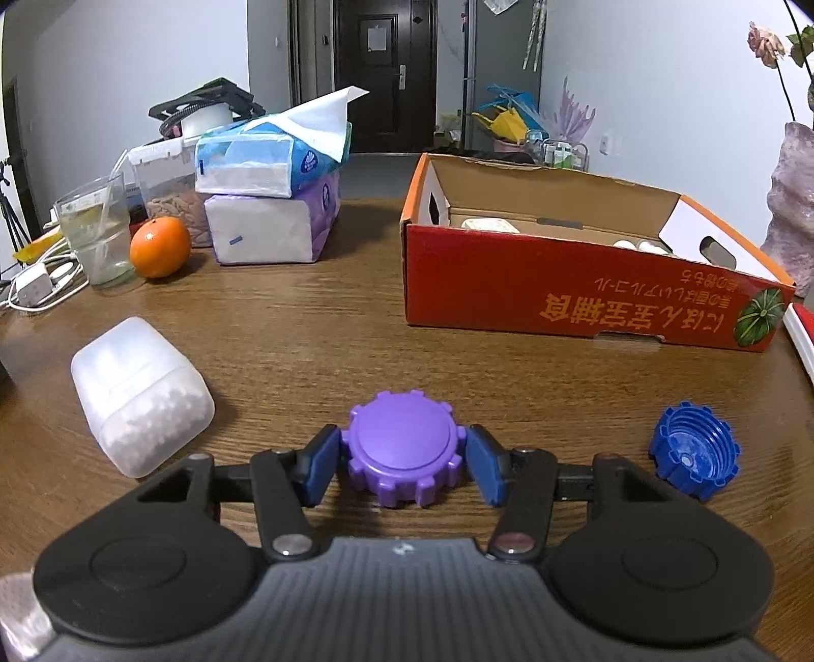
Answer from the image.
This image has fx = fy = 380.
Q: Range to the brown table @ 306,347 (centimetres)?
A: 23.4 centimetres
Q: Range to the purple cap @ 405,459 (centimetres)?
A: 13.7 centimetres
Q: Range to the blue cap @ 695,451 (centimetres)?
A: 15.5 centimetres
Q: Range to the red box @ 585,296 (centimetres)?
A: 21.8 centimetres
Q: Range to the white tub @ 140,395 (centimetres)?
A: 14.7 centimetres
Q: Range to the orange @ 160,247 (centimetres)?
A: 29.0 centimetres
